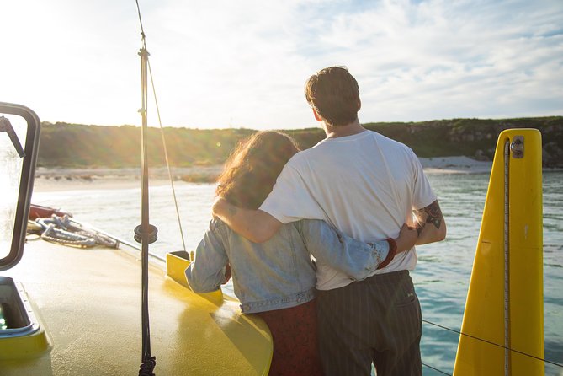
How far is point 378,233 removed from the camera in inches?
79.4

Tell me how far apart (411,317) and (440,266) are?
26.6ft

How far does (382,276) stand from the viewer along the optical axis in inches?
79.0

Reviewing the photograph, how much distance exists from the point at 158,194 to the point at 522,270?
2425 centimetres

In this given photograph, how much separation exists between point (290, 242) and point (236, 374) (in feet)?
1.68

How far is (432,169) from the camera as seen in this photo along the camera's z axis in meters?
45.6

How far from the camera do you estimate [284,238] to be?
2.02 meters

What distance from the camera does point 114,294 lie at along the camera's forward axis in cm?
275

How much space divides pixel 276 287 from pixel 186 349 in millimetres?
400

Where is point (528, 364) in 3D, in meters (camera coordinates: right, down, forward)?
(0.99, 0.71, 2.16)

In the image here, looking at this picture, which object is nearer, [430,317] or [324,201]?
[324,201]

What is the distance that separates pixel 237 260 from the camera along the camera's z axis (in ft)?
6.85

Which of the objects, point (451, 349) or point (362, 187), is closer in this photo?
point (362, 187)

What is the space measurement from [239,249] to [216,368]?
45cm

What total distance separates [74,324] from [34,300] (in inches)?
17.2

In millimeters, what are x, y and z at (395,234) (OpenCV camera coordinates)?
(430, 177, 2045)

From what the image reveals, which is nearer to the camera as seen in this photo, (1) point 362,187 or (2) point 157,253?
(1) point 362,187

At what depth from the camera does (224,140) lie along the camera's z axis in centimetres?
5684

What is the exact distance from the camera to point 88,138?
47219 millimetres

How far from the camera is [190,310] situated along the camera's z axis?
2469mm

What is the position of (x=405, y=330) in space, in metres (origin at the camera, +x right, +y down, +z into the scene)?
(0.45, 0.52, 1.98)

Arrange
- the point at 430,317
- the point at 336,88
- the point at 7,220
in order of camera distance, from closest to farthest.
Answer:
the point at 336,88, the point at 7,220, the point at 430,317

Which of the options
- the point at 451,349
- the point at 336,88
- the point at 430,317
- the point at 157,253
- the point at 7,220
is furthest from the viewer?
the point at 157,253
